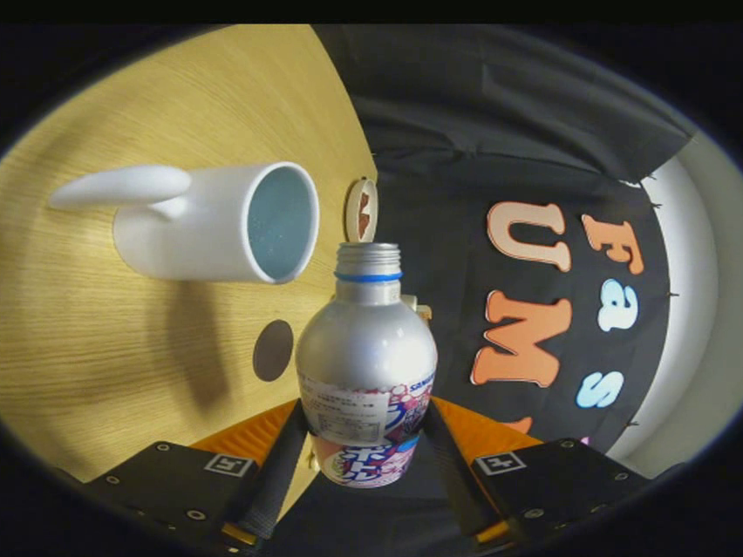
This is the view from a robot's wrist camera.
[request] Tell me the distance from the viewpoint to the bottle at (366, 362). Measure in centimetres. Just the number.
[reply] 10.6
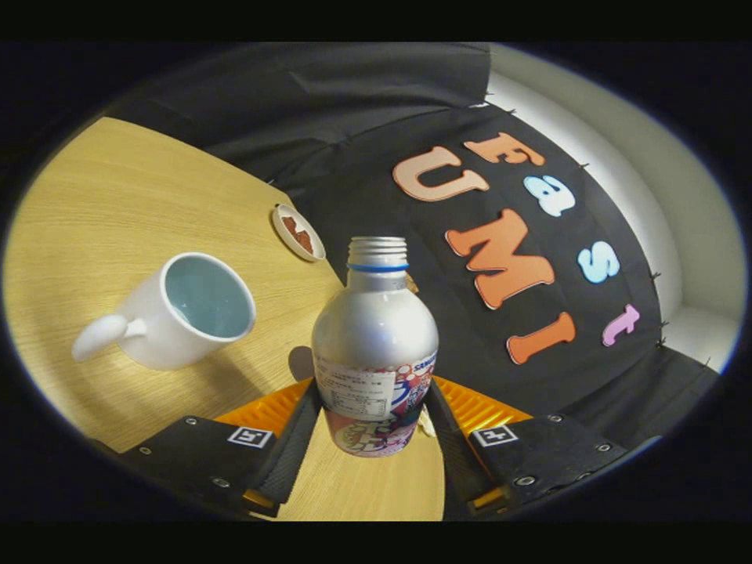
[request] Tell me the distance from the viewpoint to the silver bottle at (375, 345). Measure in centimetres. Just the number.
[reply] 10.6
